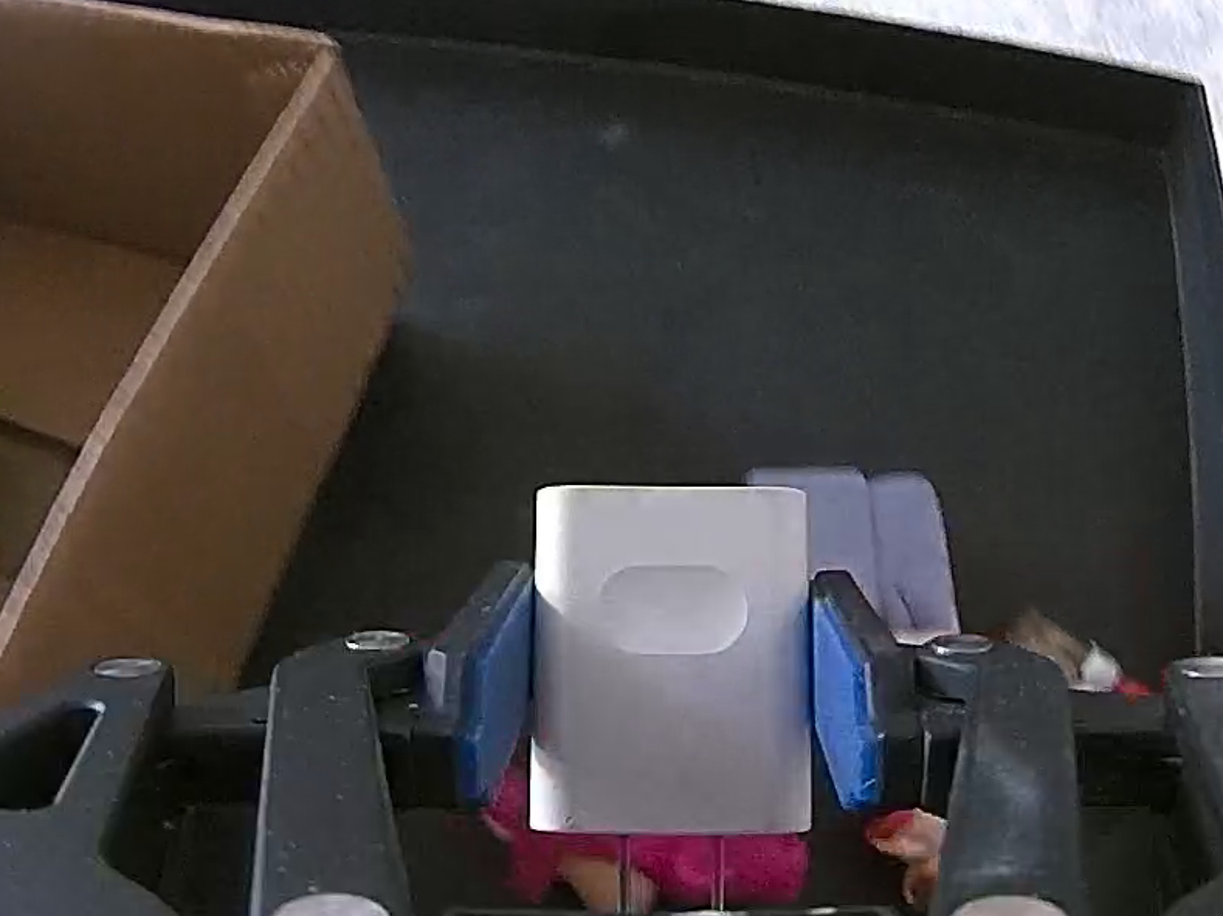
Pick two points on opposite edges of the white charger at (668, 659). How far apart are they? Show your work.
Physical size ≈ 3.9 cm
Endpoints: (668, 487), (668, 836)
Size in the image = 836 − 487 = 349 px
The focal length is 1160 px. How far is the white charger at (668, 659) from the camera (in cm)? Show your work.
Distance = focal length × physical size / size in the image = 1160 × 3.9 / 349 = 13.0 cm
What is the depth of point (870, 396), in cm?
29.8
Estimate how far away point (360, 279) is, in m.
0.264
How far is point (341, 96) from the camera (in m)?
0.243
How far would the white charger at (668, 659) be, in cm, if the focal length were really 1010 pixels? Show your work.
Distance = focal length × physical size / size in the image = 1010 × 3.9 / 349 = 11.3 cm
